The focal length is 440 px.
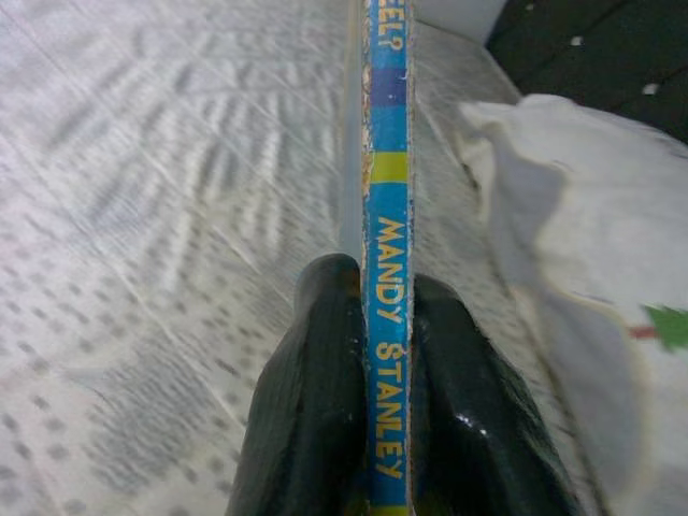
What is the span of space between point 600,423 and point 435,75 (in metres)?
0.825

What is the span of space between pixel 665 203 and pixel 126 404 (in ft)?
1.644

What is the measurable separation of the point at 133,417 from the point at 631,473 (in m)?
0.343

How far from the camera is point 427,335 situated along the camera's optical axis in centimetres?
6.7

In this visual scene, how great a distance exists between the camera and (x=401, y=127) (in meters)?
0.071

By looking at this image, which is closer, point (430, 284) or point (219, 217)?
point (430, 284)

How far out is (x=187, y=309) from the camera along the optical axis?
33.7cm

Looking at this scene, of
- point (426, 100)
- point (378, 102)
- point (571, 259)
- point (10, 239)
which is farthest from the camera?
point (426, 100)

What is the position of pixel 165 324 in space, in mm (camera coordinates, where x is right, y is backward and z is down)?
(-138, -321, 48)

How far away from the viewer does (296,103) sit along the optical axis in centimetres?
63.9

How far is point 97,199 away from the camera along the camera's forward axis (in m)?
0.380

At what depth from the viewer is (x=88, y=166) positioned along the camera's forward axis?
1.325 feet

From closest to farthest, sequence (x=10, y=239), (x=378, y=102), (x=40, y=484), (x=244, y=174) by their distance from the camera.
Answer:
1. (x=378, y=102)
2. (x=40, y=484)
3. (x=10, y=239)
4. (x=244, y=174)

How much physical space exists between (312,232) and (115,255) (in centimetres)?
18.5

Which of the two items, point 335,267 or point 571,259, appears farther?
point 571,259

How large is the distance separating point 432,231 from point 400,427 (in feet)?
1.606

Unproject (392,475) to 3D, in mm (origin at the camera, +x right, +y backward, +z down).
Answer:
(6, -64, 32)

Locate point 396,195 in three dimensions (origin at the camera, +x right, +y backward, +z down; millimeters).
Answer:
(7, -69, -10)

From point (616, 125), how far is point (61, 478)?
0.663 m

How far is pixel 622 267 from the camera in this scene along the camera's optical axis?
1.268 feet

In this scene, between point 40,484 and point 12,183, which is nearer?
point 40,484

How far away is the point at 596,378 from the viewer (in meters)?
0.356

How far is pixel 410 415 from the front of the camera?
0.065 meters
